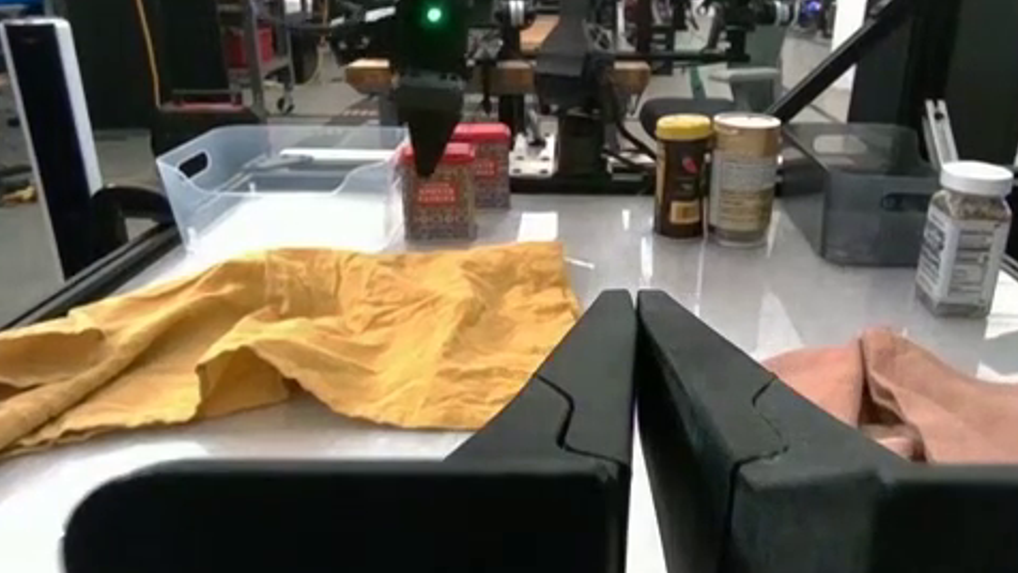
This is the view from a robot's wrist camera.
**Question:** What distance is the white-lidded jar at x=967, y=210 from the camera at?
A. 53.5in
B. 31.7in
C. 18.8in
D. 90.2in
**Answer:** C

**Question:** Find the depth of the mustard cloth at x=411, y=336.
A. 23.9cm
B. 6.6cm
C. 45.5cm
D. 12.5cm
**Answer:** C

